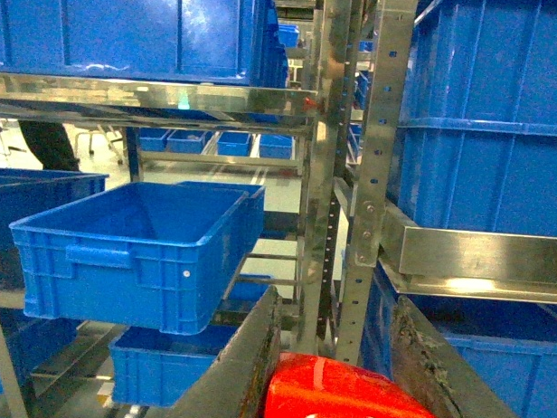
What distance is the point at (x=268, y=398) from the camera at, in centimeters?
7.0 cm.
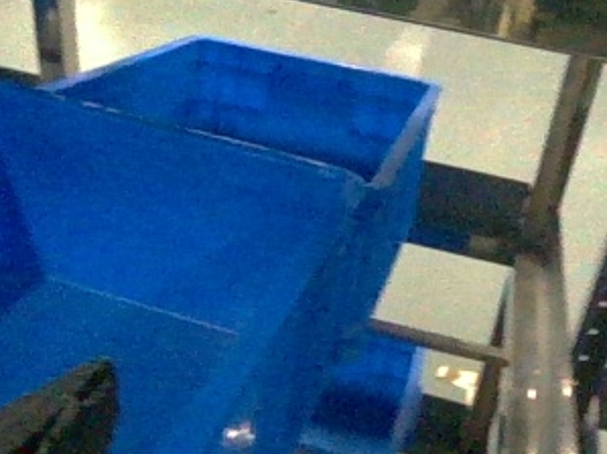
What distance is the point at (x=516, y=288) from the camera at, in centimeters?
82.6 cm.
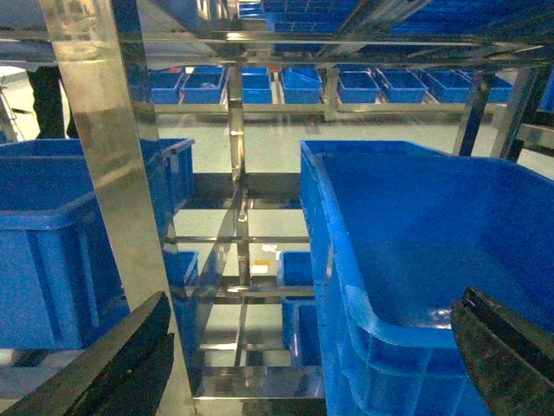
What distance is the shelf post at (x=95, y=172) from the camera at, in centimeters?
22.9 cm.
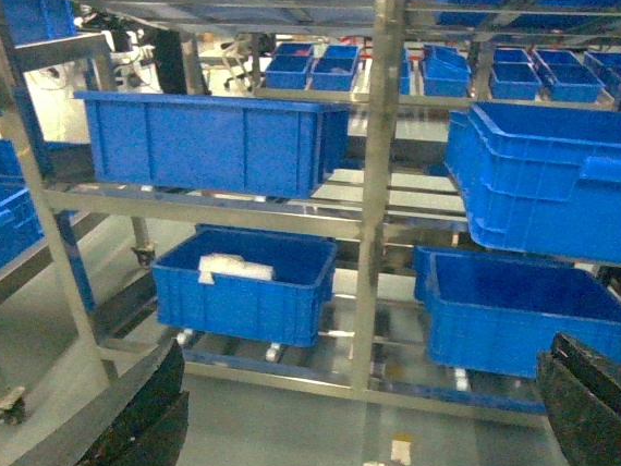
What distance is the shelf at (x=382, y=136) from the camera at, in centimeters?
67.8 cm.
